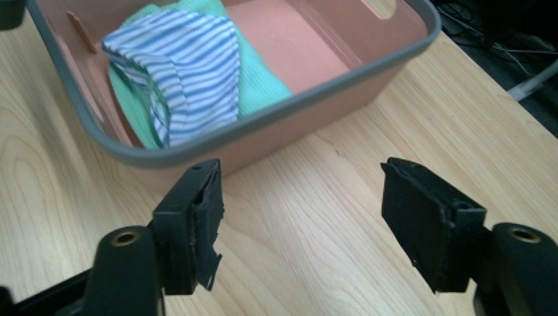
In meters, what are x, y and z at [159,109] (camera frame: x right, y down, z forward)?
(-0.093, -0.038, 0.224)

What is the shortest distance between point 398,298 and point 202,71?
0.782ft

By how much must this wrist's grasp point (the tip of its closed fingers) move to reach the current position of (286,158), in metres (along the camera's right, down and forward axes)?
(-0.002, -0.006, 0.138)

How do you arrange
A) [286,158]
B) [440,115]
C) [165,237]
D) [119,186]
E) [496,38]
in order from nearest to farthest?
1. [165,237]
2. [119,186]
3. [286,158]
4. [440,115]
5. [496,38]

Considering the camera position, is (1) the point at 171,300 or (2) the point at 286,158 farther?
(2) the point at 286,158

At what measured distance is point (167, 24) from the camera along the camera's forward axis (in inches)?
9.53

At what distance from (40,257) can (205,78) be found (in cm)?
17.1

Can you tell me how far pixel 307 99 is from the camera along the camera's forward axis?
0.575 feet

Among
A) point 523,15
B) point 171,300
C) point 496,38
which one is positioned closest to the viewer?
point 171,300

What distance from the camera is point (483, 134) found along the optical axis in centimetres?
30.6

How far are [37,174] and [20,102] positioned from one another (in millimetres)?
70

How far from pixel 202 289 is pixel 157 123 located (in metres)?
0.128

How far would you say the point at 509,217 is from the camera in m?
0.266

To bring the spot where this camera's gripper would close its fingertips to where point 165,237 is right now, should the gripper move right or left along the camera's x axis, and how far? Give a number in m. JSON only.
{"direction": "left", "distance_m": 0.034}

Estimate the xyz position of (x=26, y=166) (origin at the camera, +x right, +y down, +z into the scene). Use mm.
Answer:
(-187, 7, 211)

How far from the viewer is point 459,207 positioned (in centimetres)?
6.9

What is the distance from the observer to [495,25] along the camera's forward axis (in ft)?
4.362

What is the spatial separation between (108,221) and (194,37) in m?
0.163

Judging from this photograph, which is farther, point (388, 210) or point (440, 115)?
point (440, 115)

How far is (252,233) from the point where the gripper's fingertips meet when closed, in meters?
0.120

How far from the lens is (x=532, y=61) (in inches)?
56.68

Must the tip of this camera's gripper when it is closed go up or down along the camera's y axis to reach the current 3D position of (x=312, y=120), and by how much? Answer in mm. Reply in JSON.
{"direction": "up", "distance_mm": 37}

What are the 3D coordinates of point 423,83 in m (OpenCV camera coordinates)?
(0.165, -0.084, 0.324)

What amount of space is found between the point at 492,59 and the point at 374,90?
1.629 metres

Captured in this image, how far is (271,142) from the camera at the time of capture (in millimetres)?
228

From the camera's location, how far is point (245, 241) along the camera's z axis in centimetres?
21.4

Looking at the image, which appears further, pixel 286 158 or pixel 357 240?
pixel 286 158
